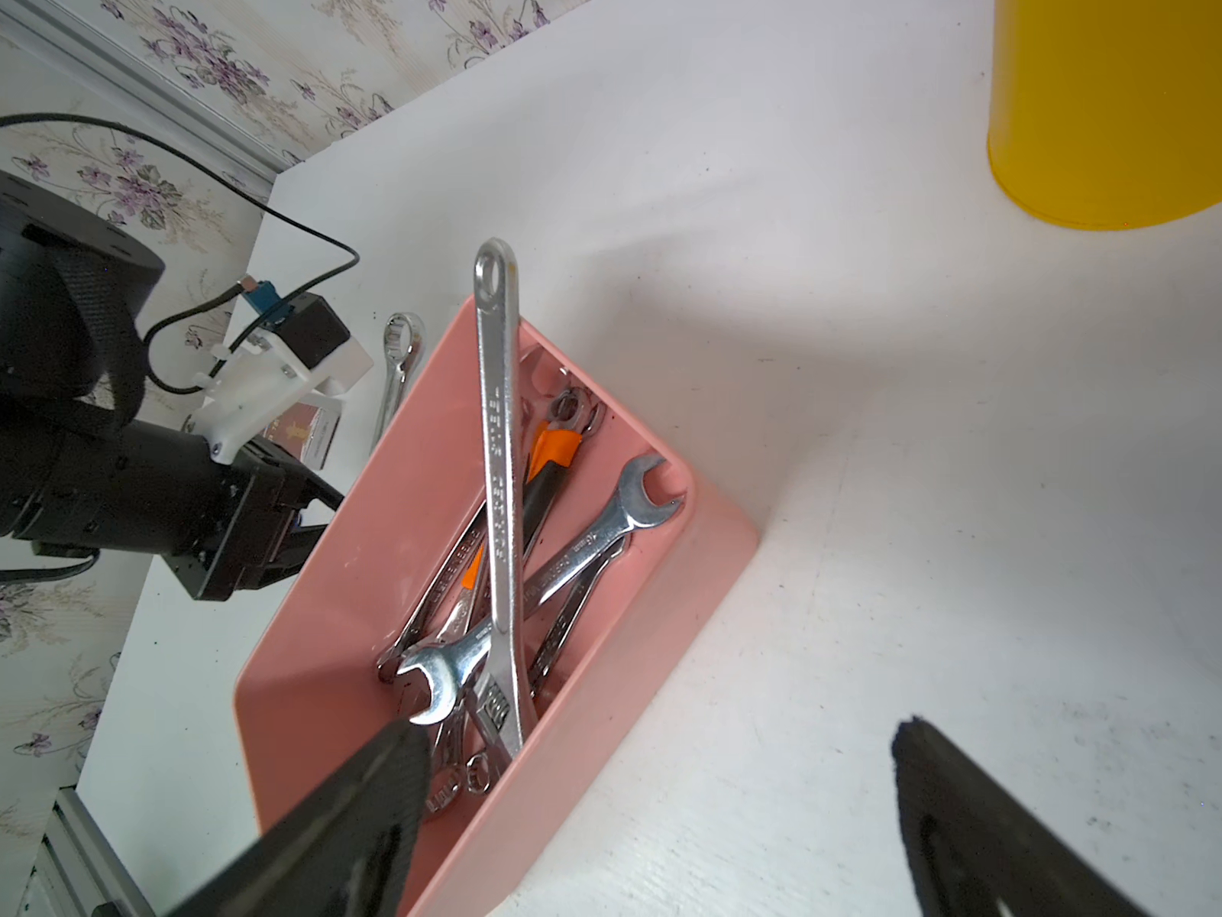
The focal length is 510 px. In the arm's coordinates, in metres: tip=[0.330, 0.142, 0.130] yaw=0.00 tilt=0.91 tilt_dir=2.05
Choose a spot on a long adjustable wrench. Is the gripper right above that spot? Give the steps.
Long adjustable wrench: pixel (500, 491)
Going straight down, the gripper lands at: (812, 692)
Gap right in the picture ~ -0.113 m
Gap up in the picture ~ 0.076 m
Picture right, in the arm's axes = (cos(yaw), sin(yaw)) = (cos(0.00), sin(0.00)) = (1.000, 0.000)
Picture up, in the arm's axes = (-sin(yaw), cos(yaw)) = (0.000, 1.000)
Move = gap right * picture right + gap up * picture up = -0.113 * (1.000, 0.000) + 0.076 * (0.000, 1.000) = (-0.113, 0.076) m
Goal = tip + move = (0.330, 0.142) + (-0.113, 0.076) = (0.217, 0.218) m
Length of the move = sqrt((-0.113)**2 + 0.076**2) = 0.136 m
Lined up (within 0.02 m)? 0.136 >= 0.02, so no
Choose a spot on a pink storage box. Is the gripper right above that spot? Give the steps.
Pink storage box: pixel (353, 509)
Going straight down, the gripper lands at: (812, 692)
Gap right in the picture ~ -0.213 m
Gap up in the picture ~ 0.078 m
Picture right, in the arm's axes = (cos(yaw), sin(yaw)) = (cos(0.00), sin(0.00)) = (1.000, 0.000)
Picture up, in the arm's axes = (-sin(yaw), cos(yaw)) = (0.000, 1.000)
Move = gap right * picture right + gap up * picture up = -0.213 * (1.000, 0.000) + 0.078 * (0.000, 1.000) = (-0.213, 0.078) m
Goal = tip + move = (0.330, 0.142) + (-0.213, 0.078) = (0.117, 0.220) m
Length of the move = sqrt((-0.213)**2 + 0.078**2) = 0.227 m
Lined up (within 0.02 m)? 0.227 >= 0.02, so no
